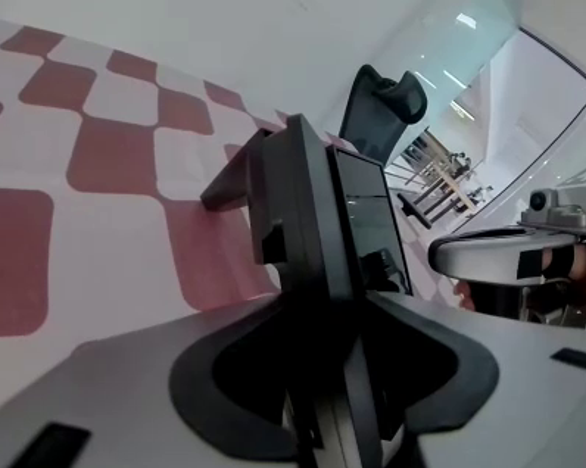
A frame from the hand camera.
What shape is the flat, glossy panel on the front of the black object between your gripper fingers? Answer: Rectangular
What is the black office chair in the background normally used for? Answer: It is normally used for sitting on while working.
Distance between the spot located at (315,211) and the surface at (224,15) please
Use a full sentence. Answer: In the real scene, the spot located at (315,211) and the surface at (224,15) are separated by 896 millimetres, point to point.
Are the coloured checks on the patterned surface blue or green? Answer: Red
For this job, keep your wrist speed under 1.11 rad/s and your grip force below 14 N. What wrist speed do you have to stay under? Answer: 1.11 rad/s
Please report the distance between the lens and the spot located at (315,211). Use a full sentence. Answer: The spot located at (315,211) sits 100 millimetres from the camera.
